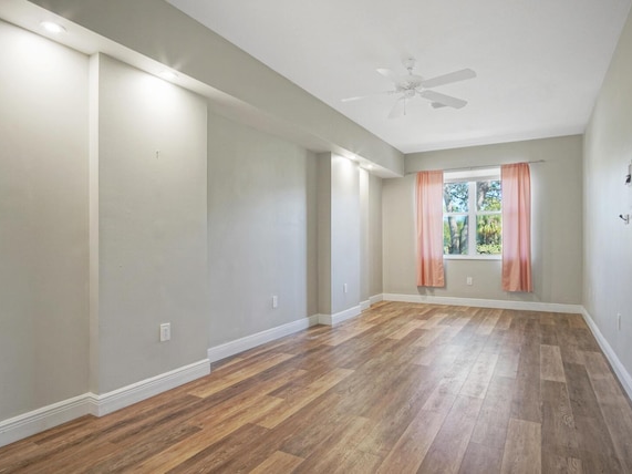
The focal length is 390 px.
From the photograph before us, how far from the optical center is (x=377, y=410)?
8.31ft

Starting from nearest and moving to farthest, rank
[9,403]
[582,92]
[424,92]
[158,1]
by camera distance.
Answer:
[9,403]
[158,1]
[424,92]
[582,92]

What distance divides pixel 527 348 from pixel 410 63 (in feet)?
9.79

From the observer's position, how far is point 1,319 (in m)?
2.17

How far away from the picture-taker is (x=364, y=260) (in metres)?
6.36

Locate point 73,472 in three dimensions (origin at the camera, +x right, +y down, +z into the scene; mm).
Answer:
(-1137, 1105, 1892)

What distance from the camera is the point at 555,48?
3.14 meters

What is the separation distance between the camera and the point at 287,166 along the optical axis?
4603 mm

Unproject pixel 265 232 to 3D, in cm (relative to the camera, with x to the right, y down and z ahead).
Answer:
(-54, -5, 427)

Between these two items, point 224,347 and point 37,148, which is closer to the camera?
point 37,148

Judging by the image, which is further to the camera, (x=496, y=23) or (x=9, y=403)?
(x=496, y=23)

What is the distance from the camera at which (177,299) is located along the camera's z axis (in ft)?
9.84

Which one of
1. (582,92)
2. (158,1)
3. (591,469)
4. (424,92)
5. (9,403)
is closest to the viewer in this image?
(591,469)

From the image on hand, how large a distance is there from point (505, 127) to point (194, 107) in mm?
4281

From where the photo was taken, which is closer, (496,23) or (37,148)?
(37,148)

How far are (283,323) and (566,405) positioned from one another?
9.34ft

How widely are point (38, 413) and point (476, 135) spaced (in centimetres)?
589

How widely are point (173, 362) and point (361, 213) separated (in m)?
3.91

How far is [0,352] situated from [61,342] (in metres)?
0.30

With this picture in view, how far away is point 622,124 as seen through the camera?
2875 millimetres

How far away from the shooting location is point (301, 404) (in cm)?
263

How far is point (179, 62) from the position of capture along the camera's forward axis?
9.03 ft

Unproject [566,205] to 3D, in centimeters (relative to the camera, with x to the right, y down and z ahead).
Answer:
(371, -47, 573)
